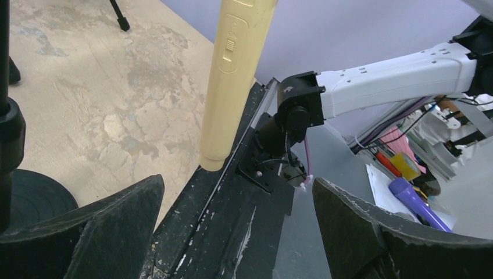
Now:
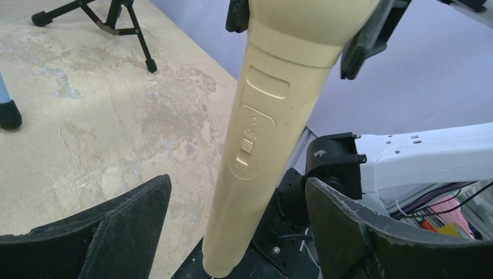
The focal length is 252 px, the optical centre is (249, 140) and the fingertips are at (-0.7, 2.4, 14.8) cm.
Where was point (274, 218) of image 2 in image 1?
[254, 151]
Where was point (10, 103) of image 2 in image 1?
[9, 59]
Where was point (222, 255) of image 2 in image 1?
[216, 147]
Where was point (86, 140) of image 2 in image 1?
[82, 93]
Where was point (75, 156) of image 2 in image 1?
[76, 106]
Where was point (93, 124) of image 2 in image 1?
[84, 79]
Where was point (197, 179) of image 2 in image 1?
[185, 123]
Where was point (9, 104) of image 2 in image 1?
[9, 60]
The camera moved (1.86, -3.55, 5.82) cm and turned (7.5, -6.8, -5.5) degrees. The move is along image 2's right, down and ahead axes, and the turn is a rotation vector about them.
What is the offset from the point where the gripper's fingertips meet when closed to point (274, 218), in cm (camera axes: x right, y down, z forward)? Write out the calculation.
Match in image 1: (254, 151)
Lens distortion: small
Without the rotation = (254, 151) rotated by (-7.5, 6.8, 5.5) degrees = (282, 187)
Parallax in y = 187 - 218 = -31 px
Pixels from centre = 187 - 140 = 47 px
Depth = (focal length · move down - pixels from centre · move ahead) / parallax = (252 · (-3.55) - 47 · 5.82) / (-31) = (-894.6 - 273.54) / (-31) = -1168.14 / (-31) = 37.7 cm
Right of the camera = (x - centre x) · depth / focal length = (274 - 249) · 37.7 / 252 = 3.7 cm
Down from the camera = (y - centre y) · depth / focal length = (218 - 140) · 37.7 / 252 = 11.7 cm
From the fingertips = (right, down, depth) - fingertips = (3.7, 11.7, 37.7) - (-0.7, 2.4, 14.8) = (4.4, 9.3, 22.9) cm
Would closing now pinch that exact spot? no
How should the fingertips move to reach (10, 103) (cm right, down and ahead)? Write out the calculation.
Match in image 1: (9, 59)
Lens distortion: small
Without the rotation = (9, 59) rotated by (-7.5, 6.8, 5.5) degrees = (73, 82)
Parallax in x = 73 - 10 = 63 px
Pixels from centre = 73 - 249 = -176 px
Depth = (focal length · move right - pixels from centre · move ahead) / parallax = (252 · 1.86 - (-176) · 5.82) / 63 = (468.72 - (-1024.32)) / 63 = 1493.04 / 63 = 23.7 cm
Right of the camera ≈ -22.8 cm
Down from the camera ≈ -3.6 cm
From the fingertips = (right, down, depth) - fingertips = (-22.8, -3.6, 23.7) - (-0.7, 2.4, 14.8) = (-22.1, -6.0, 8.9) cm
Would closing now pinch that exact spot? no
